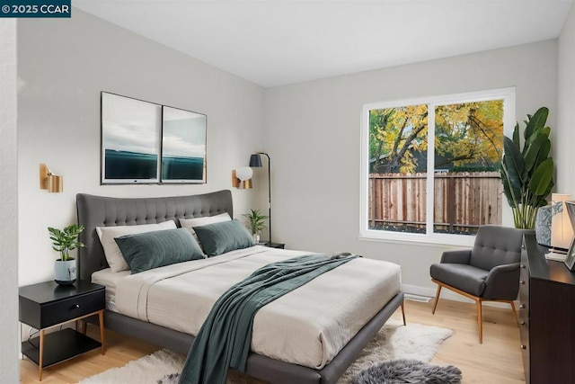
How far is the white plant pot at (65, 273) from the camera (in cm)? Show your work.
Endpoints: (69, 258), (69, 284)
True span ~ 20.4 cm
Span in pixels = 284 - 258 = 26 px
Focal length ~ 370 px
Depth = focal length * true span / span in pixels = 370 * 20.4 / 26 = 290.3 cm
